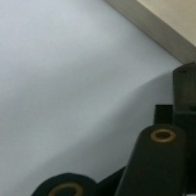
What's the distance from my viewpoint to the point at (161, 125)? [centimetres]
7.7
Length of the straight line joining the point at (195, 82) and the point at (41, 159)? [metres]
0.073
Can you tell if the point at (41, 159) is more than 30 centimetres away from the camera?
No.
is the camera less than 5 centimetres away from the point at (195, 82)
No.
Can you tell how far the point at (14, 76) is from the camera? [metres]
0.145
